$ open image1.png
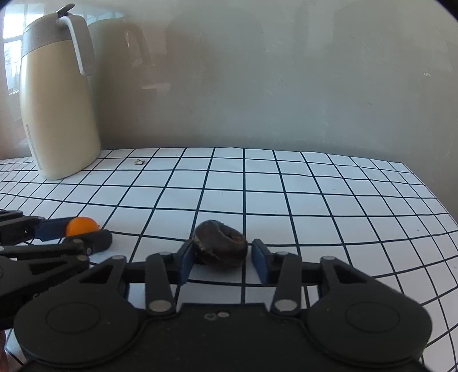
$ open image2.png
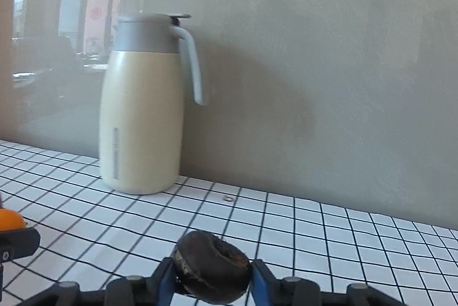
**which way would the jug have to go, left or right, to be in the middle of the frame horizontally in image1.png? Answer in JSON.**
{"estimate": "right"}

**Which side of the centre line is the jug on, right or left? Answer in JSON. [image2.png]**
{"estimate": "left"}

